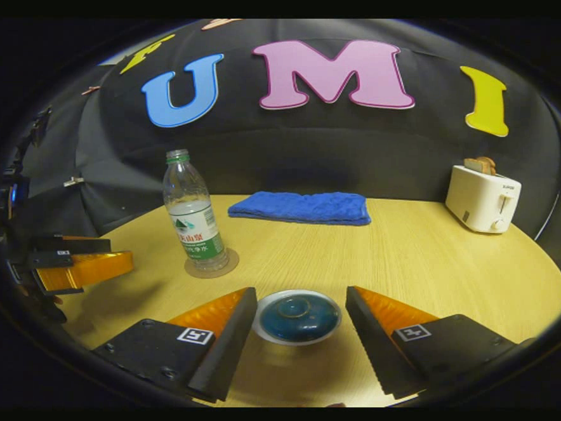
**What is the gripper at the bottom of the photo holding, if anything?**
Nothing, its jaws are open

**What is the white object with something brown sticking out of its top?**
It is a toaster with what looks like bread in it.

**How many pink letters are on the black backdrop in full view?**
One

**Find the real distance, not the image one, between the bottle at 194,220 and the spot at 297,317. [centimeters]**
Measured point to point, the bottle at 194,220 and the spot at 297,317 are 19.2 centimetres apart.

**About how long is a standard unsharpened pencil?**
A standard unsharpened pencil is about 19 centimetres long.

